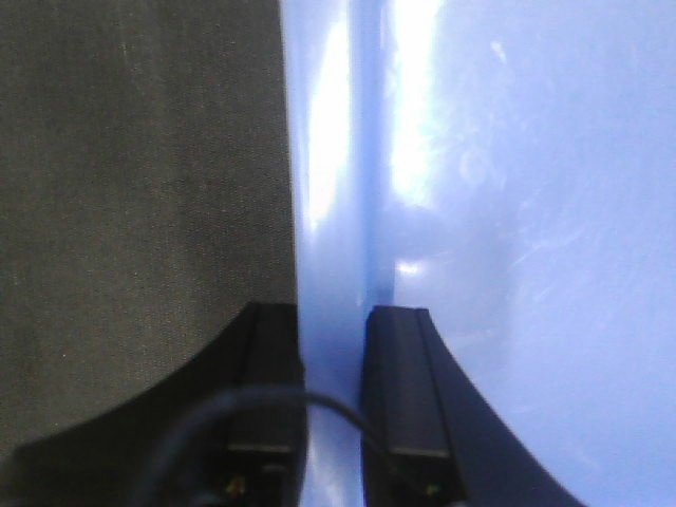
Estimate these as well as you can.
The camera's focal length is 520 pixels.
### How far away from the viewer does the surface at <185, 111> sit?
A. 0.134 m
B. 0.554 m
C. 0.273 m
C.

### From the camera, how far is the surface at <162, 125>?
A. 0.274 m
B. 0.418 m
A.

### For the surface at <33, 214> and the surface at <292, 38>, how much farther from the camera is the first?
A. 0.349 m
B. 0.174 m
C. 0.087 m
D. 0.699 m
B.

